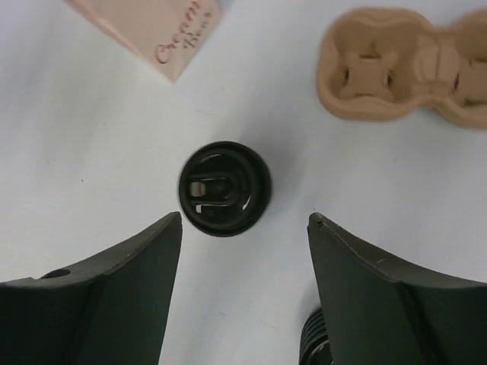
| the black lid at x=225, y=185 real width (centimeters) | 8 |
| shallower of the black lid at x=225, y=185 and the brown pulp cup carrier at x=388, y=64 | black lid |
